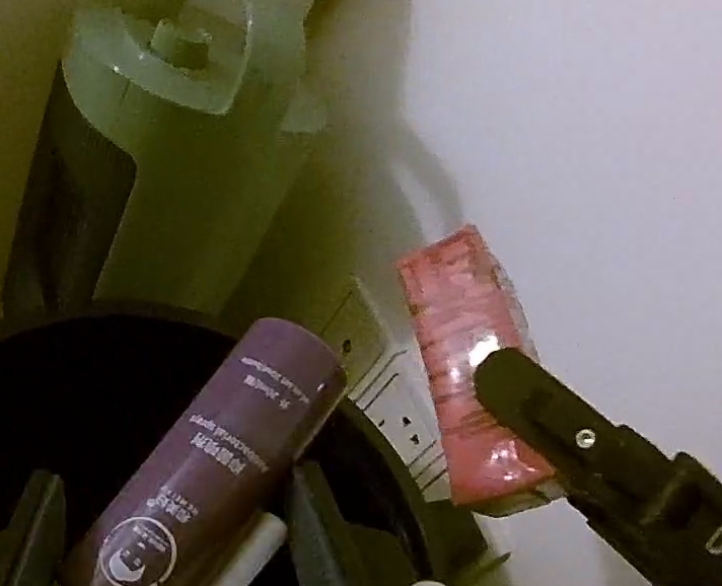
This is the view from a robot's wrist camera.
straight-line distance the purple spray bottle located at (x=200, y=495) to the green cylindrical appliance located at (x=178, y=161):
29.6 cm
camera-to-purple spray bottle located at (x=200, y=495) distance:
10.5 cm
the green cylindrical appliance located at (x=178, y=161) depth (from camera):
36.4 cm
